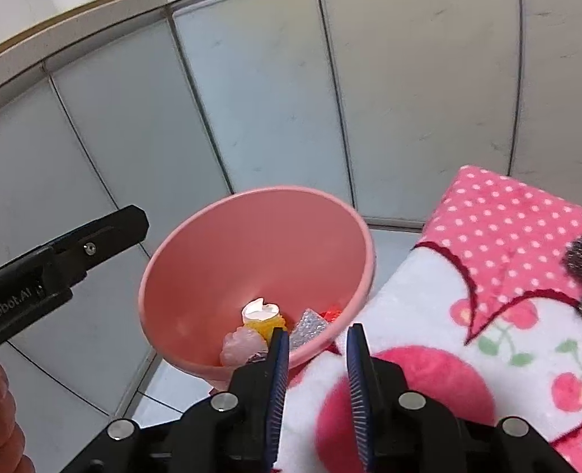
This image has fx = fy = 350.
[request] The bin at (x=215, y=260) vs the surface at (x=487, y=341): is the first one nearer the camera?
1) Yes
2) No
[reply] 2)
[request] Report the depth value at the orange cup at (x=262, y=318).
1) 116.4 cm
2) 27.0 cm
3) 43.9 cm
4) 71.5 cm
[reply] 3)
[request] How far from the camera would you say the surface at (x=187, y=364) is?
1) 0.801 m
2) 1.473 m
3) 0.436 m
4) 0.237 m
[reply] 4)
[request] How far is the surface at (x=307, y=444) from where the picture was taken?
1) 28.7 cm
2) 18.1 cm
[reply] 2)
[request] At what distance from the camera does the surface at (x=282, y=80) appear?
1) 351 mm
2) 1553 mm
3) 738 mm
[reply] 3)
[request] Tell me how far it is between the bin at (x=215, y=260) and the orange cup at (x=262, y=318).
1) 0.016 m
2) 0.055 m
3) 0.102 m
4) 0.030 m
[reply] 3)
